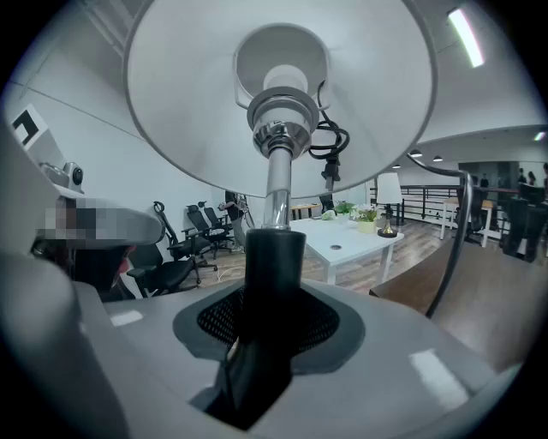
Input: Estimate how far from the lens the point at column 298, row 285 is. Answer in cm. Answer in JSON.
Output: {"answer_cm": 7.8}
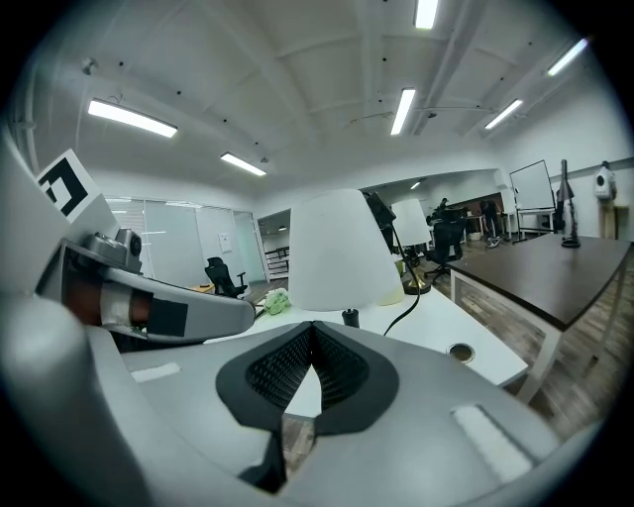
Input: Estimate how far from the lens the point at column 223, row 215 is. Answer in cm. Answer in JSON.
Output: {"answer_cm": 331.4}
